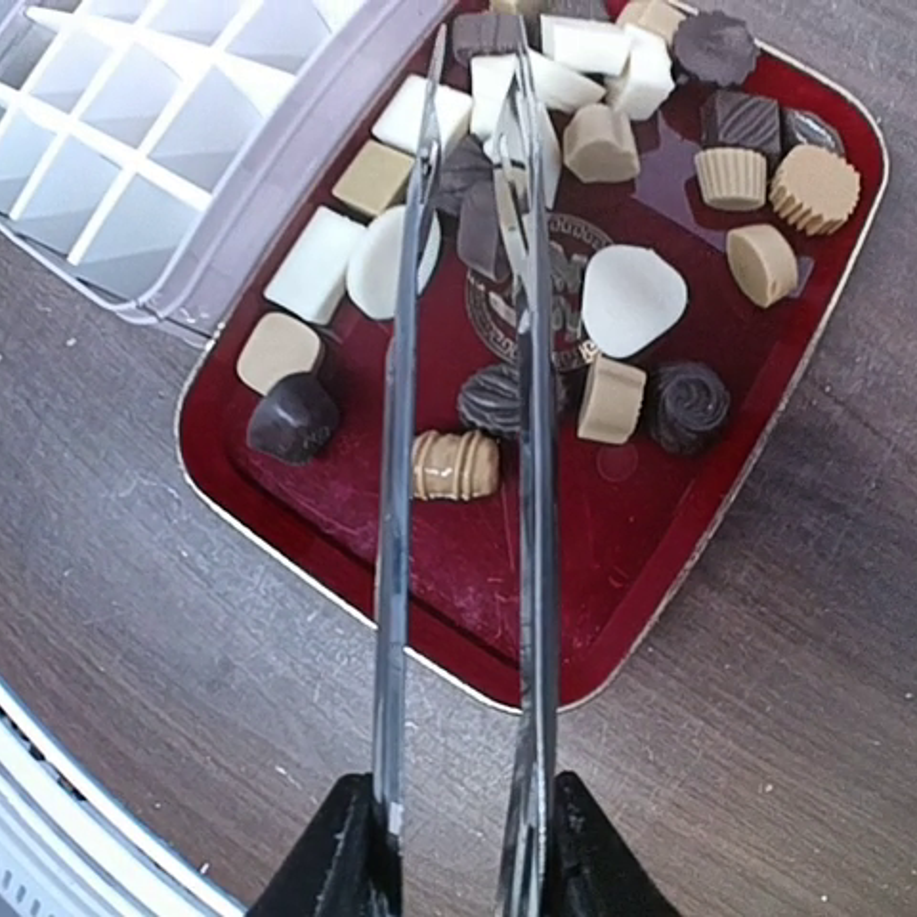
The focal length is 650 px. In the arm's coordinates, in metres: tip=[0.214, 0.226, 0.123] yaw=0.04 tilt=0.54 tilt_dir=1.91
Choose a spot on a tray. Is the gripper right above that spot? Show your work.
Tray: pixel (640, 511)
Going straight down, the gripper lands at: (518, 655)
Offset right in the picture ≈ 0.040 m
Offset up in the picture ≈ 0.045 m
Picture right, in the arm's axes = (cos(yaw), sin(yaw)) = (cos(0.04), sin(0.04)) = (0.999, 0.040)
Picture up, in the arm's axes = (-sin(yaw), cos(yaw)) = (-0.040, 0.999)
Move = offset right · picture right + offset up · picture up = 0.040 · (0.999, 0.040) + 0.045 · (-0.040, 0.999) = (0.038, 0.047) m
Goal = tip + move = (0.214, 0.226) + (0.038, 0.047) = (0.252, 0.273) m
Length of the move = √(0.038² + 0.047²) = 0.060 m
Lined up (within 0.02 m)? 0.060 ≥ 0.02, so no
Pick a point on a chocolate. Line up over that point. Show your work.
Chocolate: pixel (297, 419)
Going straight down, the gripper lands at: (518, 655)
Offset right in the picture ≈ -0.061 m
Offset up in the picture ≈ 0.076 m
Picture right, in the arm's axes = (cos(yaw), sin(yaw)) = (cos(0.04), sin(0.04)) = (0.999, 0.040)
Picture up, in the arm's axes = (-sin(yaw), cos(yaw)) = (-0.040, 0.999)
Move = offset right · picture right + offset up · picture up = -0.061 · (0.999, 0.040) + 0.076 · (-0.040, 0.999) = (-0.064, 0.073) m
Goal = tip + move = (0.214, 0.226) + (-0.064, 0.073) = (0.150, 0.299) m
Length of the move = √((-0.064)² + 0.073²) = 0.097 m
Lined up before the move (within 0.02 m)? 0.097 ≥ 0.02, so no
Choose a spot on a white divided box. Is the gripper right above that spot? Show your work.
White divided box: pixel (127, 104)
Going straight down, the gripper lands at: (518, 655)
Offset right in the picture ≈ -0.137 m
Offset up in the picture ≈ 0.203 m
Picture right, in the arm's axes = (cos(yaw), sin(yaw)) = (cos(0.04), sin(0.04)) = (0.999, 0.040)
Picture up, in the arm's axes = (-sin(yaw), cos(yaw)) = (-0.040, 0.999)
Move = offset right · picture right + offset up · picture up = -0.137 · (0.999, 0.040) + 0.203 · (-0.040, 0.999) = (-0.145, 0.197) m
Goal = tip + move = (0.214, 0.226) + (-0.145, 0.197) = (0.069, 0.423) m
Length of the move = √((-0.145)² + 0.197²) = 0.245 m
Lined up (within 0.02 m)? 0.245 ≥ 0.02, so no
